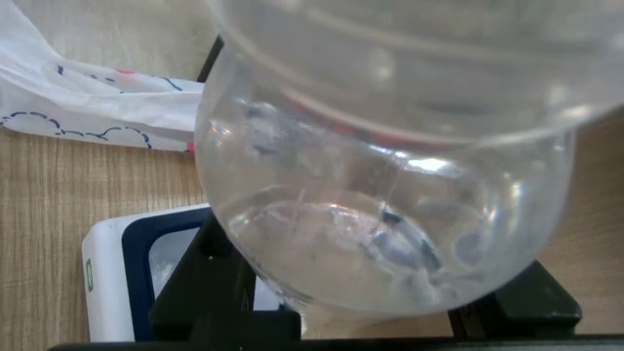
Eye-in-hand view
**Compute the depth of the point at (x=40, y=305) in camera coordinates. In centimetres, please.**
19.9 cm

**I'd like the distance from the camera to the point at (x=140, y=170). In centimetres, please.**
25.7 cm

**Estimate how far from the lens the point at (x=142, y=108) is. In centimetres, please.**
21.5 cm

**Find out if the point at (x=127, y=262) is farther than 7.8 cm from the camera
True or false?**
true

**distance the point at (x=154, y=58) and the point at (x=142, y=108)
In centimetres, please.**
10.8 cm

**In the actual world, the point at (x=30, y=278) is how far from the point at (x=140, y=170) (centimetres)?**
9.8 cm

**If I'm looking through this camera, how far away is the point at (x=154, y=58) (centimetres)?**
29.6 cm

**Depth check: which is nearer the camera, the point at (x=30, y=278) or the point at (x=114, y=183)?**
the point at (x=30, y=278)

